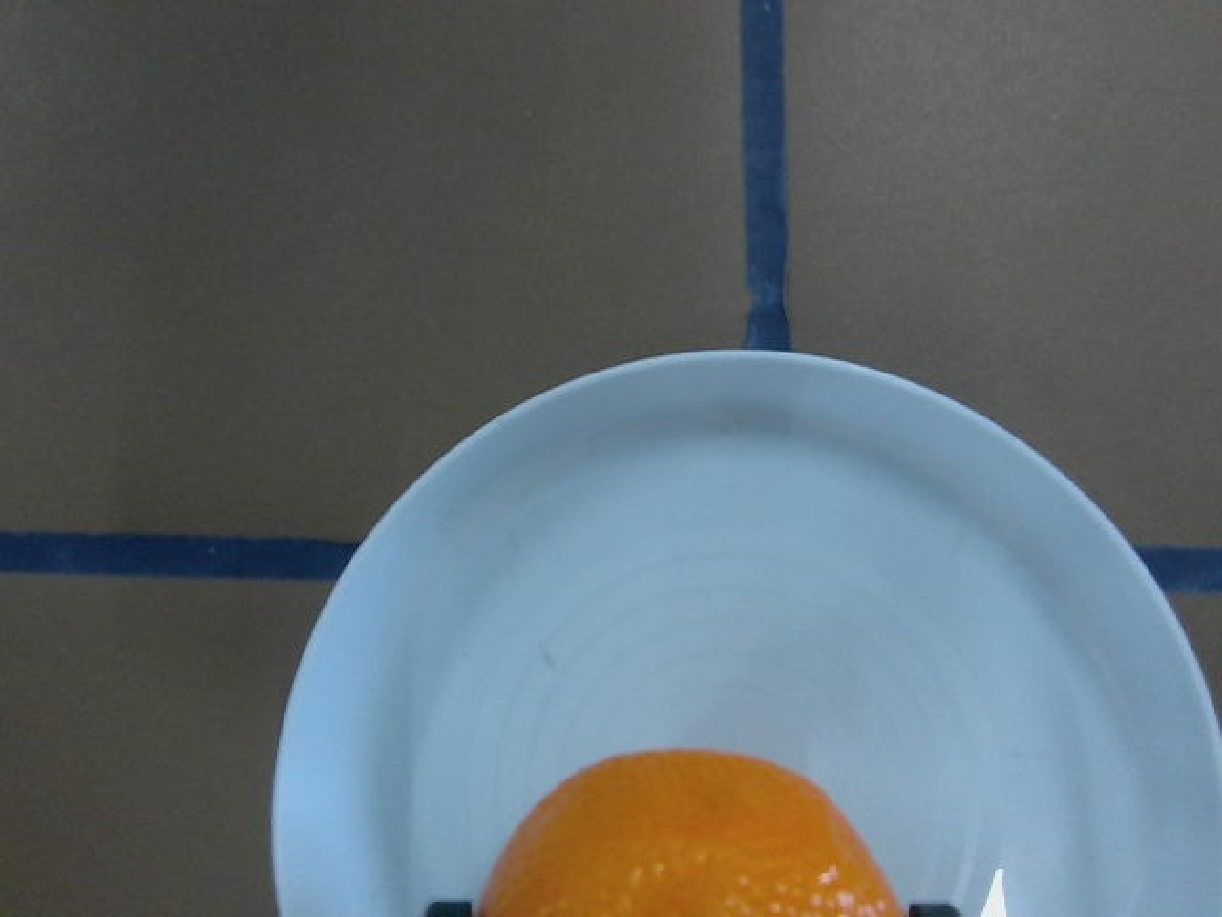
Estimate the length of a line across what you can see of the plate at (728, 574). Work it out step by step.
Actual size: about 18.0 cm
Opposite edges: (314, 634), (1182, 634)
Size in the image = 1182 - 314 = 868 px
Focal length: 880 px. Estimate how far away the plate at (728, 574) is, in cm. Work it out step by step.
Distance from the camera = focal length * actual size / size in the image = 880 * 18.0 / 868 = 18.2 cm
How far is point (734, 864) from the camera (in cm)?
13.8
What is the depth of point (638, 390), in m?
0.188
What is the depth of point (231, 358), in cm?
21.4
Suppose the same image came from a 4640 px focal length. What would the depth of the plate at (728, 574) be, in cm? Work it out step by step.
Distance from the camera = focal length * actual size / size in the image = 4640 * 18.0 / 868 = 96.2 cm
